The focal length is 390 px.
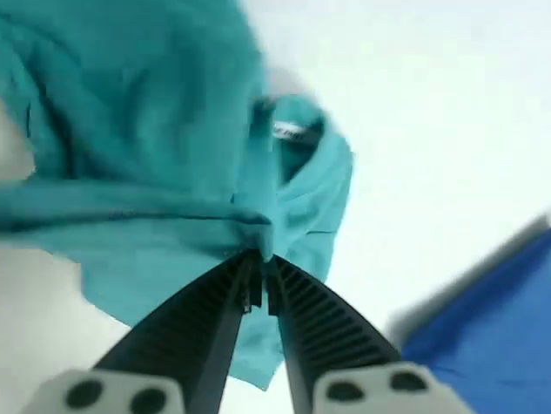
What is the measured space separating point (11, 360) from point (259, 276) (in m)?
0.167

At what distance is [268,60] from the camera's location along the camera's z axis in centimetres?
20.2

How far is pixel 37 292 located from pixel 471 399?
0.238 m

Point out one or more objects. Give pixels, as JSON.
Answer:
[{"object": "collar tag", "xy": [291, 130]}]

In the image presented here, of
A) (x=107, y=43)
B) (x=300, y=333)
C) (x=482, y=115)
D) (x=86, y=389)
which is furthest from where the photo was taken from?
(x=482, y=115)

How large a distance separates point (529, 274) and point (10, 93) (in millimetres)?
281

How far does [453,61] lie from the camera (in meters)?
0.211

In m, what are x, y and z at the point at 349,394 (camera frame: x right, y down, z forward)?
(0.014, 0.034, 0.072)

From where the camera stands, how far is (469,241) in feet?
0.748

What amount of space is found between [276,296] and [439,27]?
0.174 m

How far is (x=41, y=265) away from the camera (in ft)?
0.671

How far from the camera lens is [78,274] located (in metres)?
0.208

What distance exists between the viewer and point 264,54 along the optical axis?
0.660 ft

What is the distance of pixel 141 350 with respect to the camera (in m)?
0.087

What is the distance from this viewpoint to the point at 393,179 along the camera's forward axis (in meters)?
0.218

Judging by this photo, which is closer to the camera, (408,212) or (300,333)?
(300,333)

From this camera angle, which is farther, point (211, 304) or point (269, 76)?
point (269, 76)

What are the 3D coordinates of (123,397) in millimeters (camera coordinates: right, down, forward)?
(-27, 34, 71)
